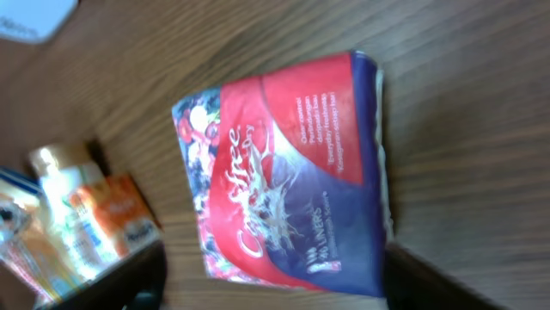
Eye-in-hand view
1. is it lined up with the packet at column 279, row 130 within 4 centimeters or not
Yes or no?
Yes.
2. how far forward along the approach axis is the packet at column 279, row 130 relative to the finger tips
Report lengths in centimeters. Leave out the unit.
6.8
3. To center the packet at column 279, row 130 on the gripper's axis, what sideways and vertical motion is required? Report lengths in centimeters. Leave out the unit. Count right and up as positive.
(0.3, 2.1)
